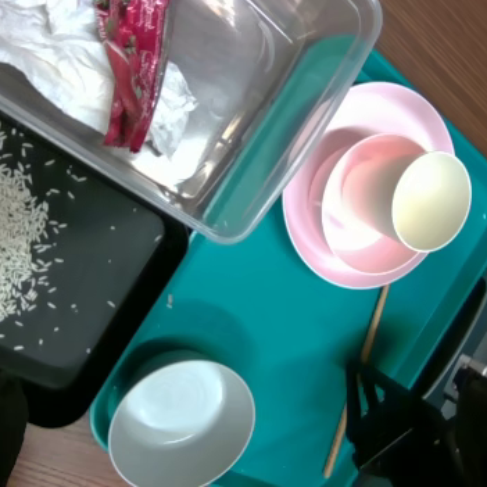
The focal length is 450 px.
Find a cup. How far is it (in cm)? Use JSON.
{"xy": [405, 196], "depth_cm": 33.5}
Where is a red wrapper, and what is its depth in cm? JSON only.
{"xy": [132, 7], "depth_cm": 28.1}
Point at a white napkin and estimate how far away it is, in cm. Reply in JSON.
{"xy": [24, 28], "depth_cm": 27.6}
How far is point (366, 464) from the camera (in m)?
0.36
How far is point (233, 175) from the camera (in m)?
0.36
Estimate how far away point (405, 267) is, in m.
0.45
